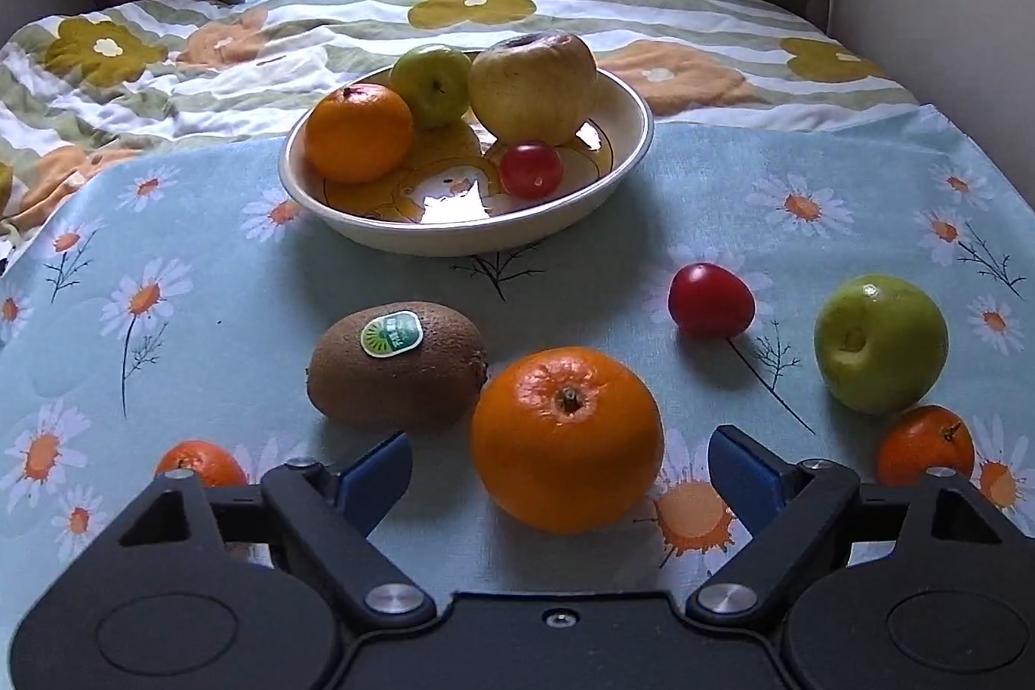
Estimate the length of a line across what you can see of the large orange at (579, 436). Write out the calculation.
Physical size ≈ 4.6 cm
Edge pixels: (474, 466), (658, 414)
Size in the image = √((658 − 474)² + (466 − 414)²) = 191 px
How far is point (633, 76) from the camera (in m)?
0.81
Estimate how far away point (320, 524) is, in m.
0.08
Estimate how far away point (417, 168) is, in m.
0.30
